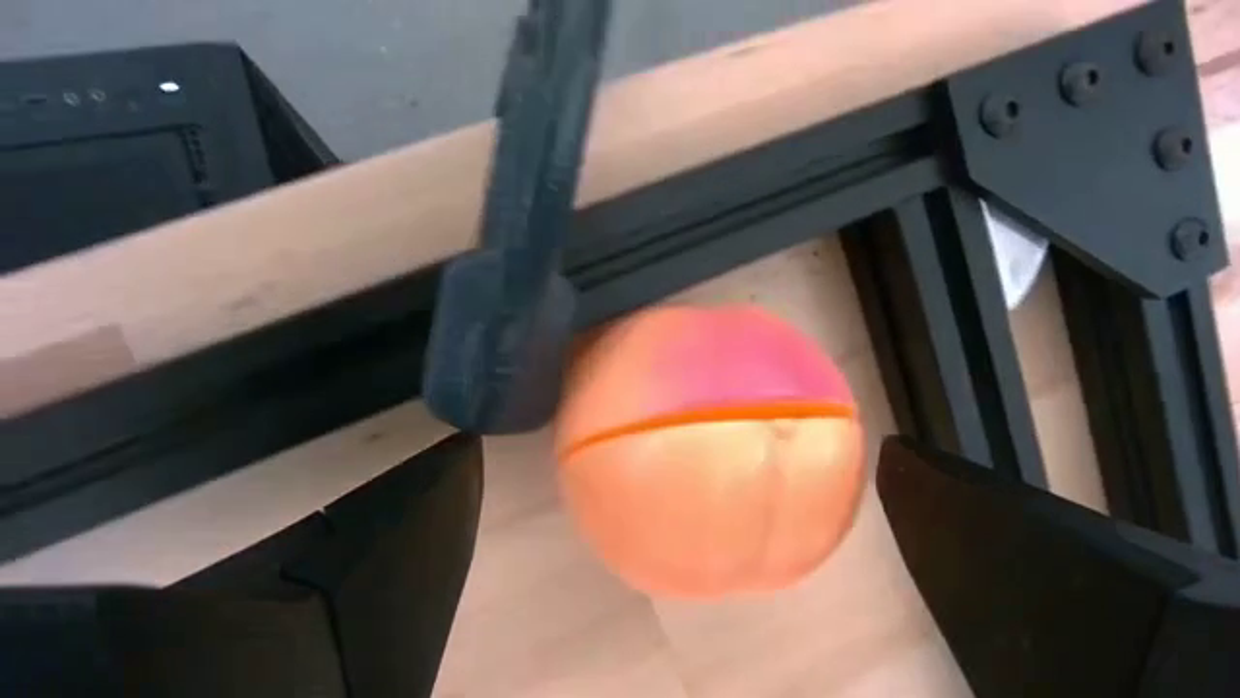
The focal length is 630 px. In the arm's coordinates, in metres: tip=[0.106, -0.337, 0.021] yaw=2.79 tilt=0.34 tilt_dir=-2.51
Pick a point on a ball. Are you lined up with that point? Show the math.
Ball: pixel (708, 456)
Spot straight below the gripper: (675, 462)
Error right in the picture ≈ 0.002 m
Error up in the picture ≈ 0.004 m
Picture right, in the arm's axes = (cos(yaw), sin(yaw)) = (cos(2.79), sin(2.79)) = (-0.939, 0.344)
Picture up, in the arm's axes = (-sin(yaw), cos(yaw)) = (-0.344, -0.939)
Move = error right × picture right + error up × picture up = 0.002 × (-0.939, 0.344) + 0.004 × (-0.344, -0.939) = (-0.003, -0.003) m
New position = tip + move = (0.106, -0.337) + (-0.003, -0.003) = (0.103, -0.340) m
Distance to move = √((-0.003)² + (-0.003)²) = 0.004 m
Lined up (within 0.02 m)? 0.004 < 0.02, so yes
